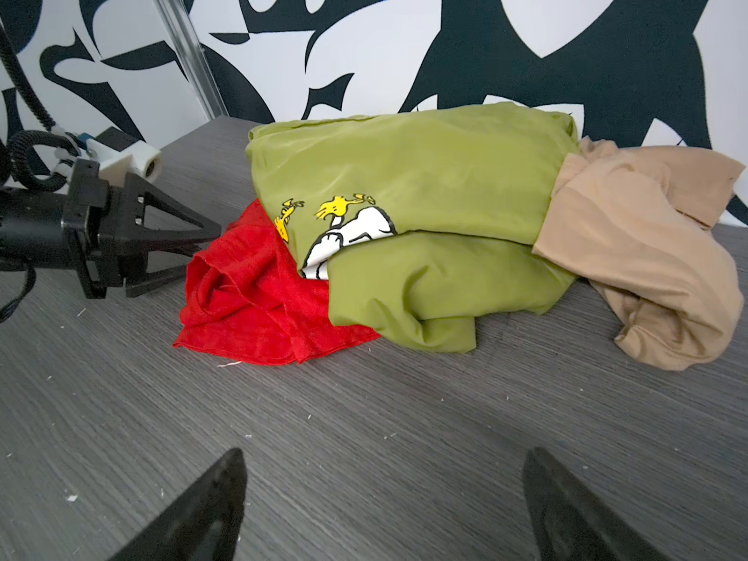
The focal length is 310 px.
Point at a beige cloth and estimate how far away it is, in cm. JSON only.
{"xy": [636, 207], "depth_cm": 22.6}
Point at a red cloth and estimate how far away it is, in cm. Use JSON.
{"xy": [253, 316], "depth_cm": 27.8}
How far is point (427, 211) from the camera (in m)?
0.223
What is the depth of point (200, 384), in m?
0.247
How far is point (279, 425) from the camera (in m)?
0.220
